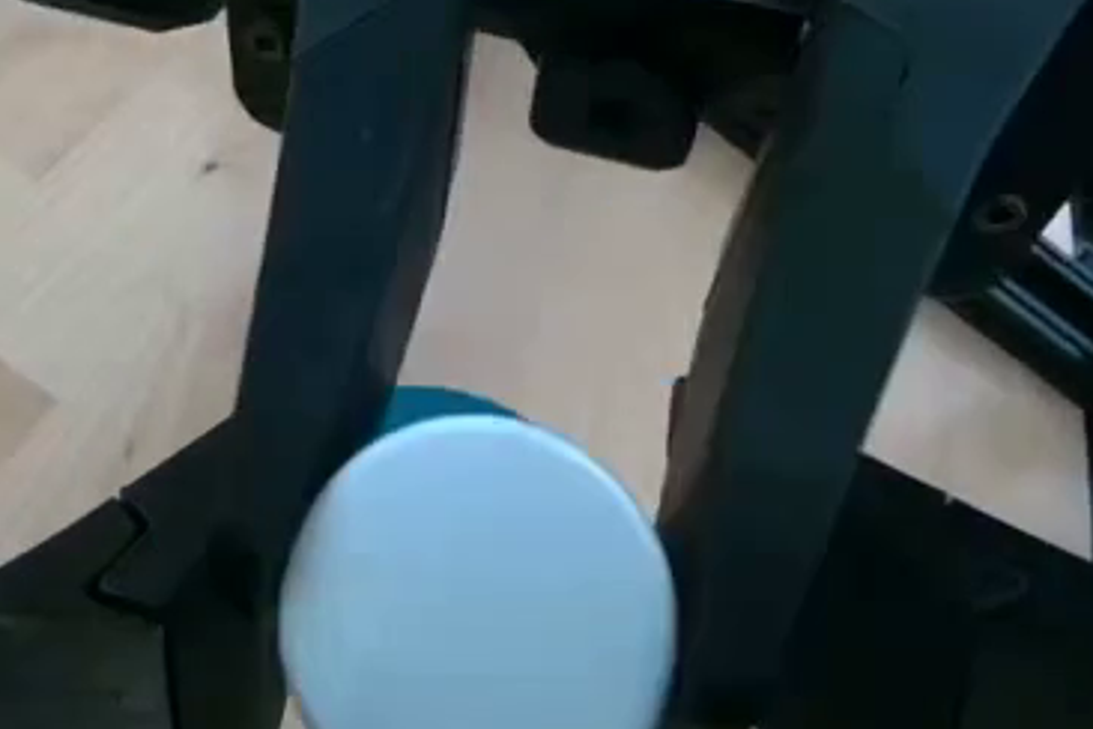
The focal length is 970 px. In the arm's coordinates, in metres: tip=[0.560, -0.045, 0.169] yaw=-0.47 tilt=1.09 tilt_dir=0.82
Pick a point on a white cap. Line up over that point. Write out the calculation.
White cap: at (482, 587)
Spot straight below the gripper: (494, 408)
Error right in the image ≈ -0.026 m
Error up in the image ≈ -0.035 m
Image right, in the arm's axes = (cos(yaw), sin(yaw)) = (cos(-0.47), sin(-0.47)) = (0.892, -0.453)
Image up, in the arm's axes = (-sin(yaw), cos(yaw)) = (0.453, 0.892)
Move = error right · image right + error up · image up = -0.026 · (0.892, -0.453) + (-0.035) · (0.453, 0.892) = (-0.039, -0.019) m
Target = tip + move = (0.560, -0.045) + (-0.039, -0.019) = (0.521, -0.064) m
Length of the move = √((-0.039)² + (-0.019)²) = 0.043 m
Already lined up (within 0.02 m)? 0.043 ≥ 0.02, so no
